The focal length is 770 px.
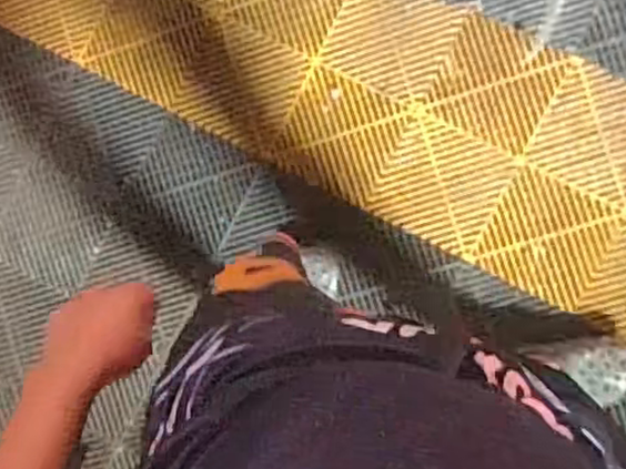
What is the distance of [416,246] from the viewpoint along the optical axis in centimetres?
135.8

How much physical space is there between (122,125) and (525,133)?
0.701m

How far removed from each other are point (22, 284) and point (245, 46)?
591 millimetres

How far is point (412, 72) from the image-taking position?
53.15 inches

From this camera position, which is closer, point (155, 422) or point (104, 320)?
point (155, 422)

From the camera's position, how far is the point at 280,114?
1357mm

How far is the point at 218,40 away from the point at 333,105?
0.235 meters

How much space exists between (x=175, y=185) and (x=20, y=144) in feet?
0.985

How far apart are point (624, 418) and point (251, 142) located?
76.1 centimetres

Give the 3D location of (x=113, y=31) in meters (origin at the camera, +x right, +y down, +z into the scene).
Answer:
(-0.366, -0.369, 1.361)

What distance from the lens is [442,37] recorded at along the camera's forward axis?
4.418 ft

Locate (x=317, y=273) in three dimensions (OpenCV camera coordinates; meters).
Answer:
(0.001, 0.064, 1.325)

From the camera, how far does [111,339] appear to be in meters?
0.586

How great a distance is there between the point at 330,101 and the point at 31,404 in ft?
3.050

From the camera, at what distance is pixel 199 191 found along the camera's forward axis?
1364 mm

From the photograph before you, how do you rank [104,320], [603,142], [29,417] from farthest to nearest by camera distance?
[603,142] → [104,320] → [29,417]

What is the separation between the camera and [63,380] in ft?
1.765

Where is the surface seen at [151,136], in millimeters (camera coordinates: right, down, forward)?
(-297, -177, 1366)

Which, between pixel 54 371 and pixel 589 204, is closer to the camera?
pixel 54 371

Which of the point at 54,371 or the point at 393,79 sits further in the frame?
the point at 393,79

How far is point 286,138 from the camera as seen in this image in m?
1.357

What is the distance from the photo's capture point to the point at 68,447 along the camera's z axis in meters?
0.517

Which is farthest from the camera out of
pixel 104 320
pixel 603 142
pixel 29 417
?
pixel 603 142
